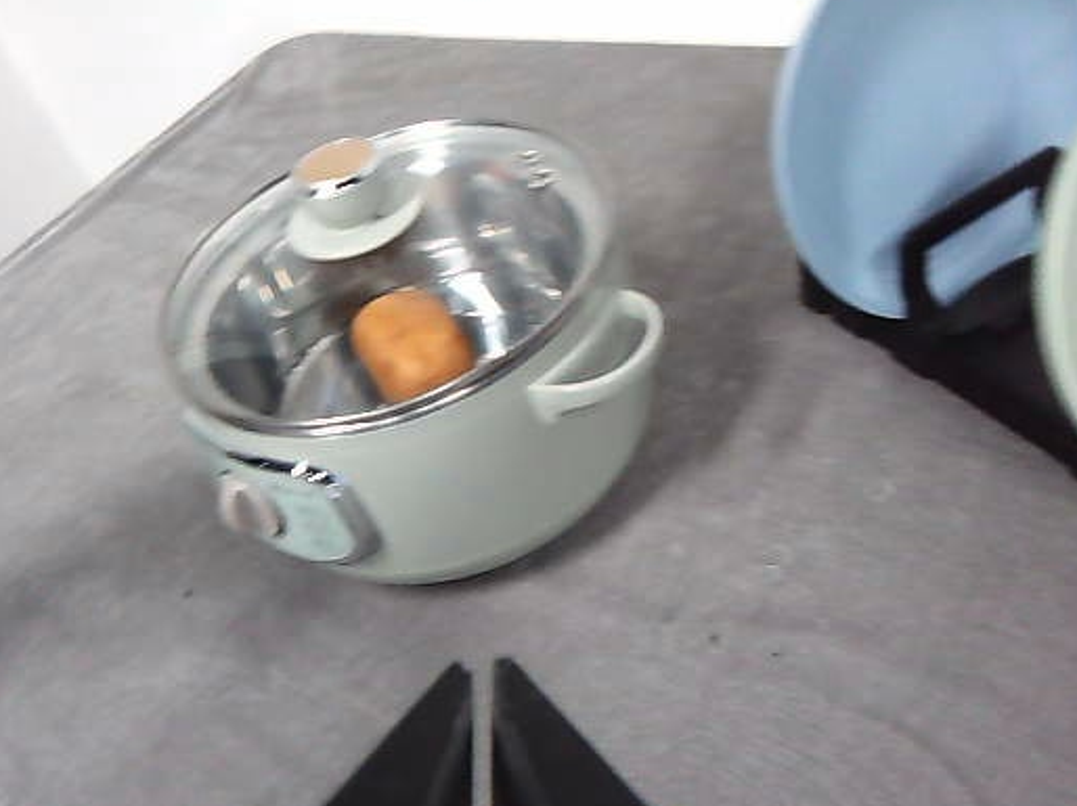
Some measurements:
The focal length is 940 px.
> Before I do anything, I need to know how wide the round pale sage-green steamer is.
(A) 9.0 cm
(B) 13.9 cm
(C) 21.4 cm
C
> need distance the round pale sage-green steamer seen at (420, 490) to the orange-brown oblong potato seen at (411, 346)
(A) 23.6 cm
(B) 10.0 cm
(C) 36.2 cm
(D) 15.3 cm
B
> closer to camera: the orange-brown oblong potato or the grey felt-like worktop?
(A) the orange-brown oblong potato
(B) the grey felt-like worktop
B
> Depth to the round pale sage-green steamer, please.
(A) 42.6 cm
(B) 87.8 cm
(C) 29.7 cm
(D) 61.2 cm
A
